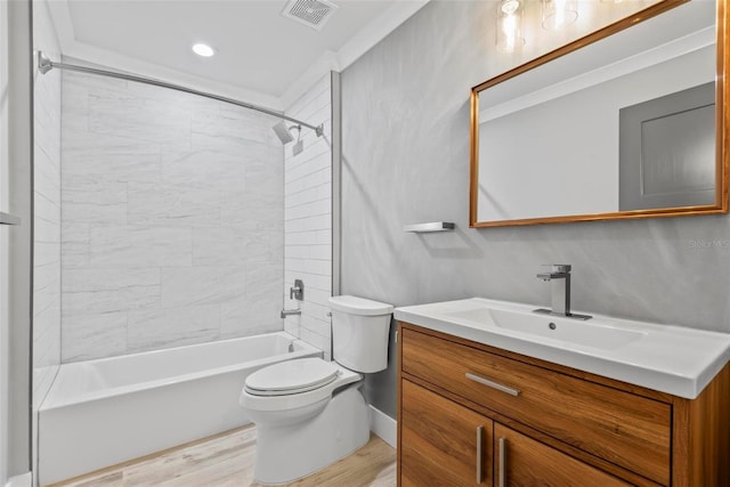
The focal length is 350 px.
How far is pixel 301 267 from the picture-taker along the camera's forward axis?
118 inches

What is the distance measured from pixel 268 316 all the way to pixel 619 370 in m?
2.85

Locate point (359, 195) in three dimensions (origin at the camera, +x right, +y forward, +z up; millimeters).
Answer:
(-34, 2361, 322)

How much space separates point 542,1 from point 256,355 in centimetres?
301

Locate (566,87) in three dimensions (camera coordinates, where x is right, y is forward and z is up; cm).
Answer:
(75, 132, 59)

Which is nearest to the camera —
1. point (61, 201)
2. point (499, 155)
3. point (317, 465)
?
point (499, 155)

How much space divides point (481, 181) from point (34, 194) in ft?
6.69

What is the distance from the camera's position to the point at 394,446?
2033mm

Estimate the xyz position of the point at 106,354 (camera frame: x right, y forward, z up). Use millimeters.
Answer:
(-1830, 2490, -784)

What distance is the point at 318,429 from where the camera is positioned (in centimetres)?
187

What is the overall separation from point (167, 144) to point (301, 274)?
57.4 inches

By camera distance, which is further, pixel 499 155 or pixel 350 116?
pixel 350 116

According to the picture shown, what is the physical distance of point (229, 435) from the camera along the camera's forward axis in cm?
219

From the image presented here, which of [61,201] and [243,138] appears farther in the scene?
[243,138]

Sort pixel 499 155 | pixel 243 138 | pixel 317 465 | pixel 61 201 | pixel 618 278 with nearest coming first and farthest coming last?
pixel 618 278 → pixel 499 155 → pixel 317 465 → pixel 61 201 → pixel 243 138

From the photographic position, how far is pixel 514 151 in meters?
1.48

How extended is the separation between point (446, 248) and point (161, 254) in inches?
85.9

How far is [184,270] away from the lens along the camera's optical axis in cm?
279

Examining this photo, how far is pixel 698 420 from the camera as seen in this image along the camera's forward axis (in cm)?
68

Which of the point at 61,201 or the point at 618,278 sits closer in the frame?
the point at 618,278

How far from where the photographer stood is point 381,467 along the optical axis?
1860 millimetres

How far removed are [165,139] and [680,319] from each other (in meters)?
3.16

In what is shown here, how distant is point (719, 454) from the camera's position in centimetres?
85
